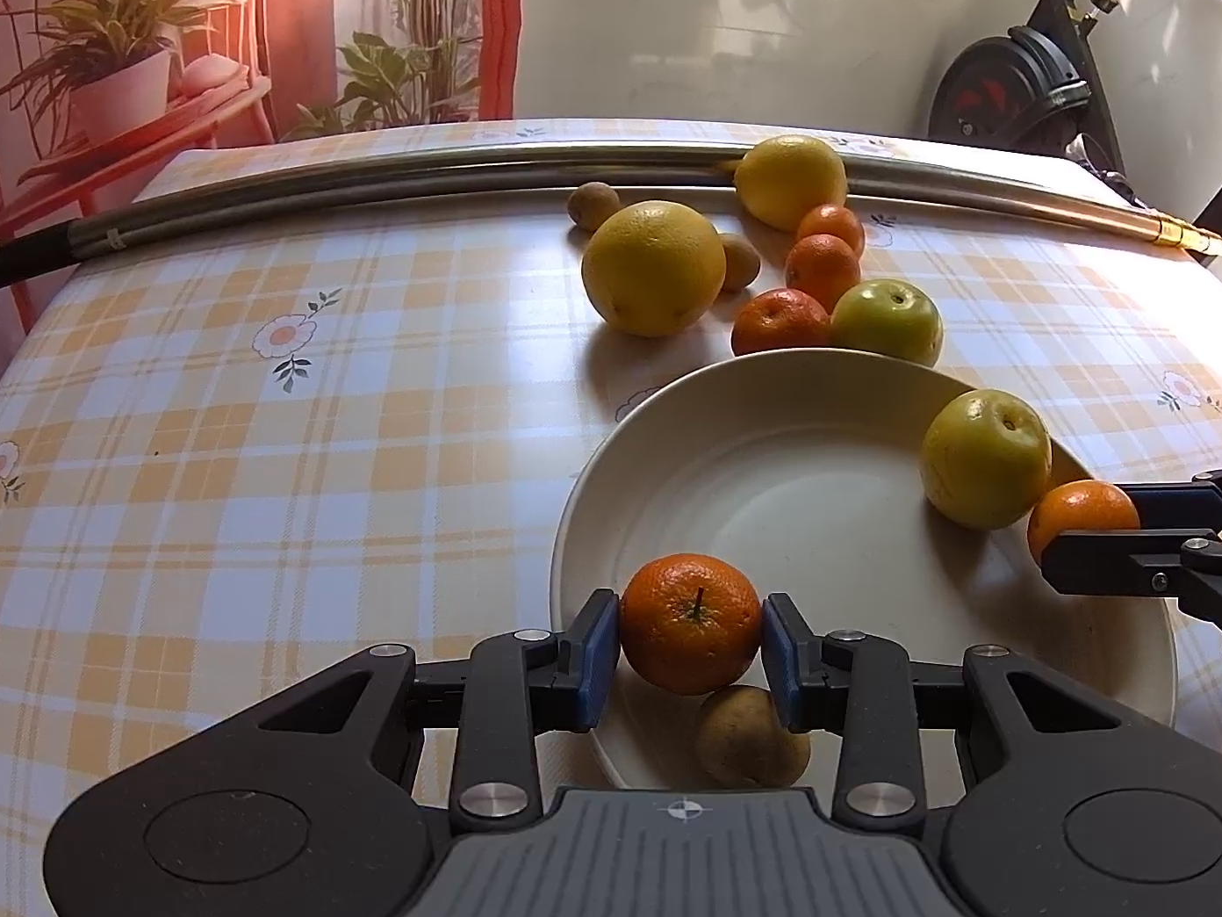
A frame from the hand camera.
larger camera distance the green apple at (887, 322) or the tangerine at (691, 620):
green apple
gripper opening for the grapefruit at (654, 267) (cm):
5.8
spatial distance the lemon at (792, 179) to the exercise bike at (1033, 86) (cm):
110.7
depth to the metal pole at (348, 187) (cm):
31.8
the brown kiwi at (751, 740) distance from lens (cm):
13.7
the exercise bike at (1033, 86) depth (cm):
102.5
